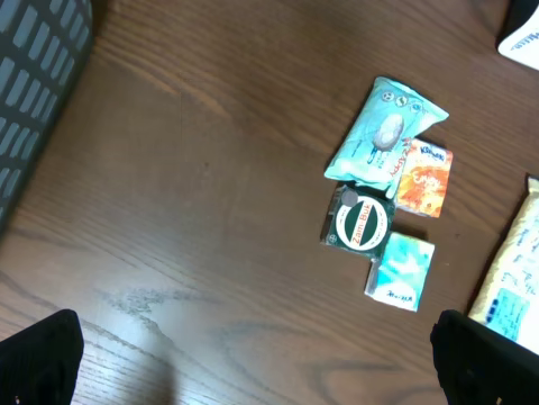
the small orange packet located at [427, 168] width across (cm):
4.9
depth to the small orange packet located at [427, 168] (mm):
380
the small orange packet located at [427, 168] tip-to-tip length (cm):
7.5
